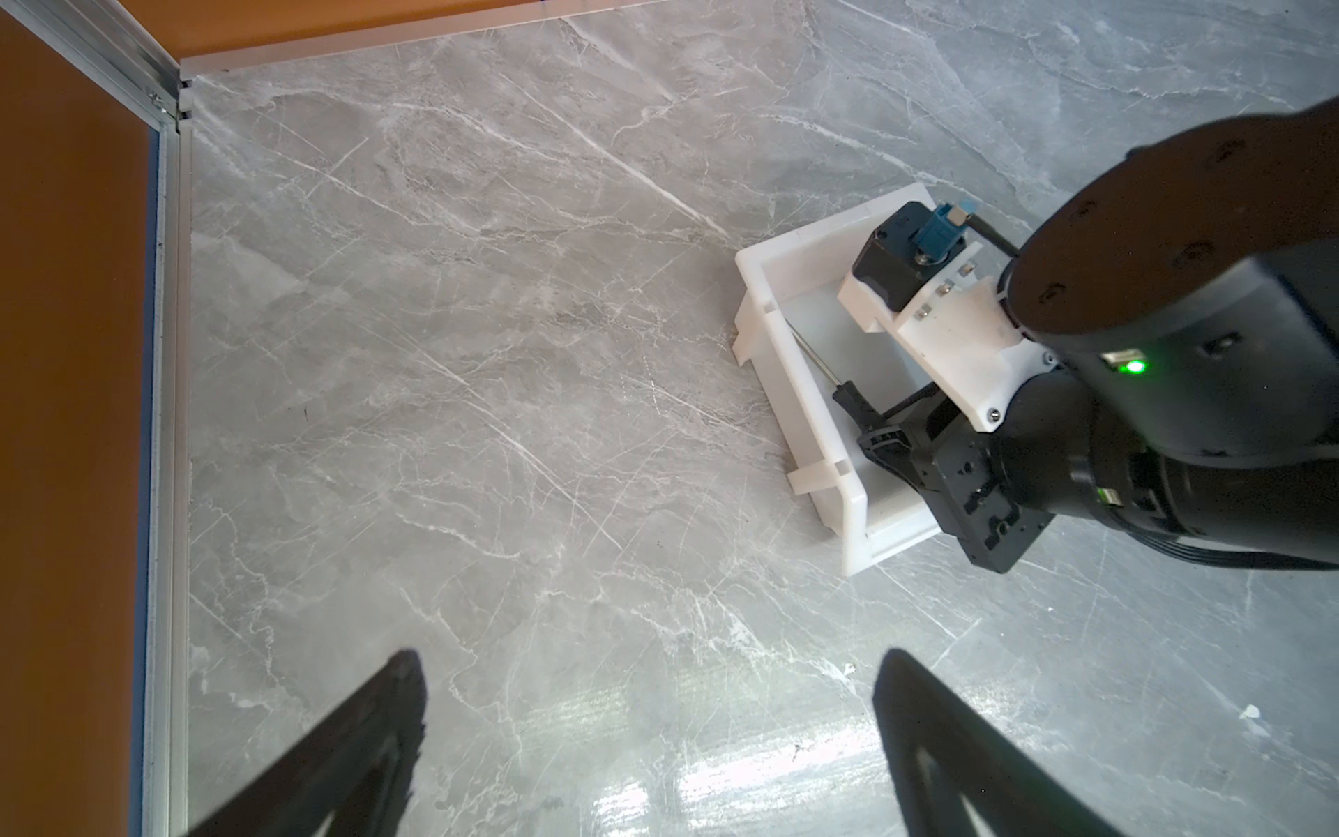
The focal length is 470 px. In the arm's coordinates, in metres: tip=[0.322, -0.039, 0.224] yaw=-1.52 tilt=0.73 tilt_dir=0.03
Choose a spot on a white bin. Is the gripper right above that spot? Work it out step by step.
White bin: at (792, 268)
Spot straight below the gripper: (653, 585)
Offset right in the picture ≈ 0.087 m
Offset up in the picture ≈ 0.182 m
Picture right, in the arm's axes = (cos(yaw), sin(yaw)) = (cos(-1.52), sin(-1.52)) = (0.051, -0.999)
Picture up, in the arm's axes = (-sin(yaw), cos(yaw)) = (0.999, 0.051)
Move = offset right × picture right + offset up × picture up = 0.087 × (0.051, -0.999) + 0.182 × (0.999, 0.051) = (0.186, -0.078) m
Goal = tip + move = (0.322, -0.039) + (0.186, -0.078) = (0.508, -0.117) m
Length of the move = √(0.186² + (-0.078)²) = 0.202 m
Lined up (within 0.02 m)? 0.202 ≥ 0.02, so no
